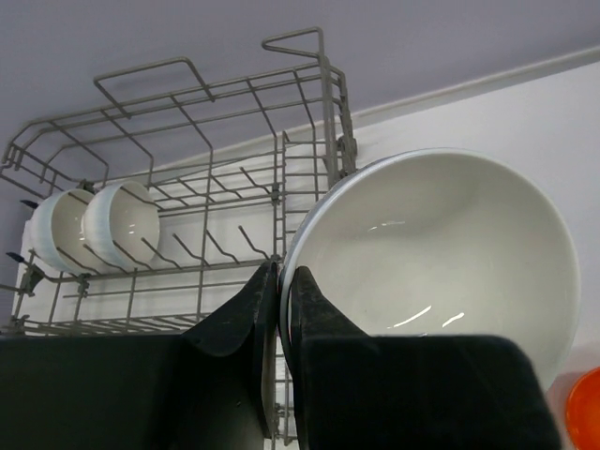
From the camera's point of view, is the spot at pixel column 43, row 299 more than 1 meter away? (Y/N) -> N.
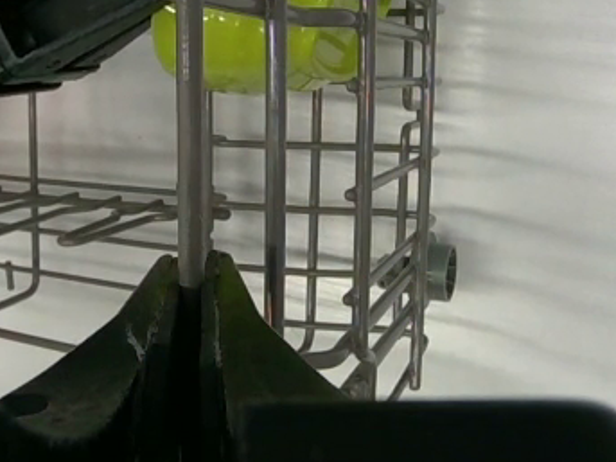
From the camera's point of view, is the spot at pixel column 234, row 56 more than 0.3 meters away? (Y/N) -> N.
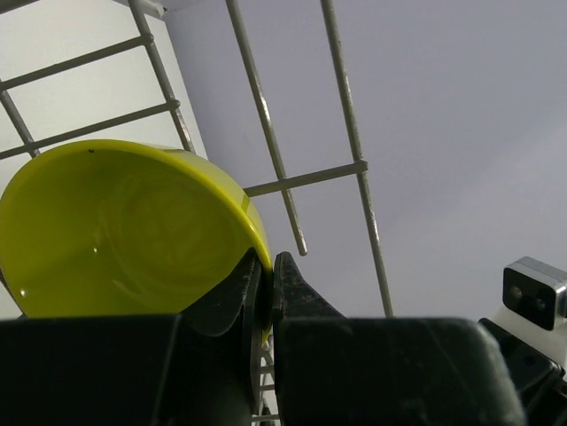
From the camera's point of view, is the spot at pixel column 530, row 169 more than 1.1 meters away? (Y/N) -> N.
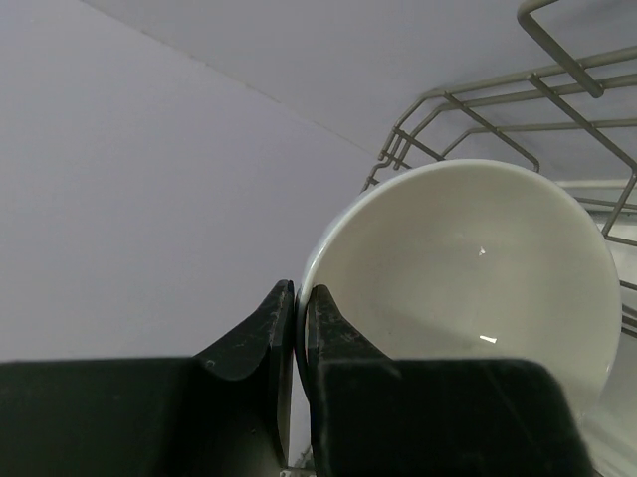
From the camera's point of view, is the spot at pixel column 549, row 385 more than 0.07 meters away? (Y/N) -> N.
